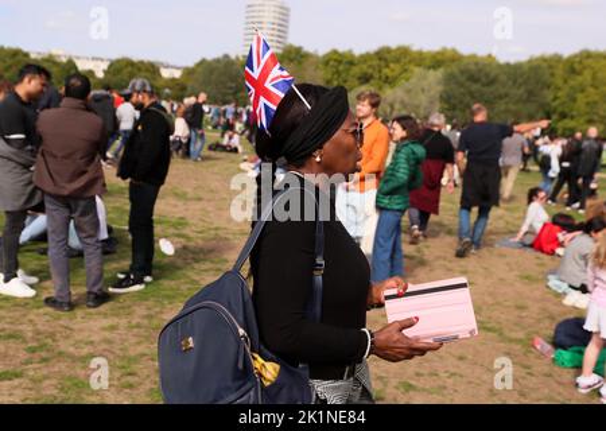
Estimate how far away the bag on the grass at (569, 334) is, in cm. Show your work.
Edge pixels: (552, 335), (590, 335)
Actual span ≈ 36.1 cm
Apparent span = 590 − 552 = 38 px
Focal length ≈ 620 px
Depth = focal length × actual span / apparent span = 620 × 36.1 / 38 = 589.0 cm
